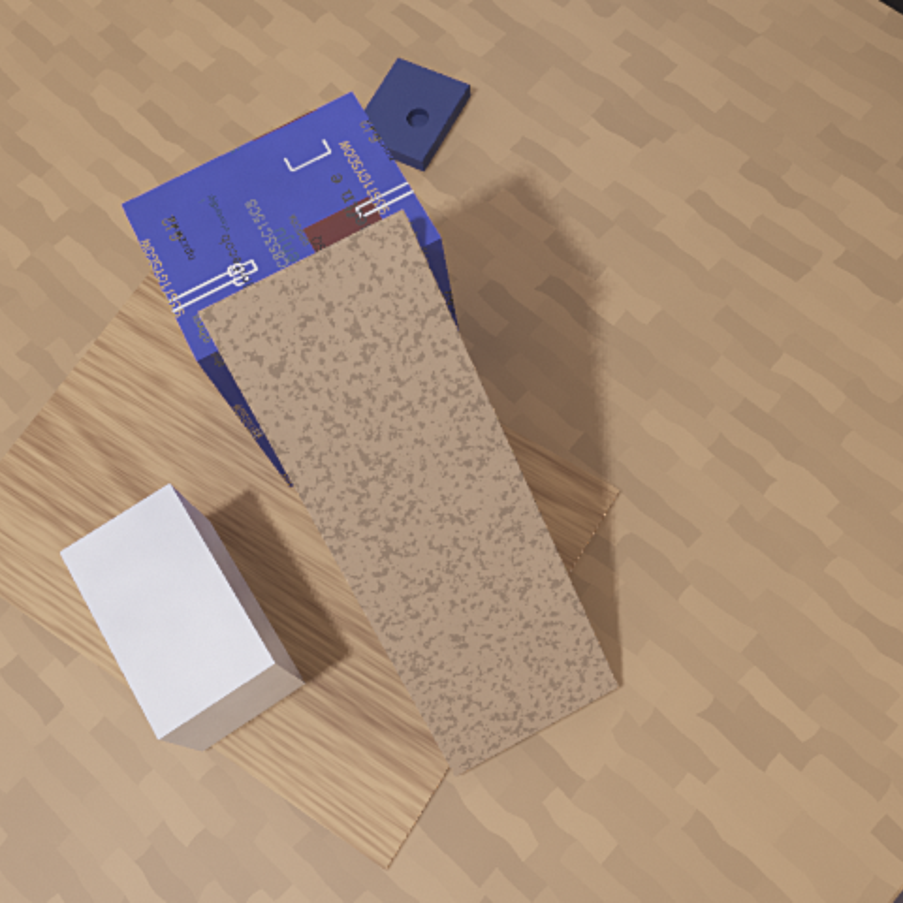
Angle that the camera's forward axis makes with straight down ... 21 degrees
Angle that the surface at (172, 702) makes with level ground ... 0 degrees
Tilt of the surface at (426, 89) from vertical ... 90 degrees
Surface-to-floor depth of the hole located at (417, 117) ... 0.6 cm
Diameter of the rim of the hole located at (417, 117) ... 1.4 cm
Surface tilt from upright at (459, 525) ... 46 degrees
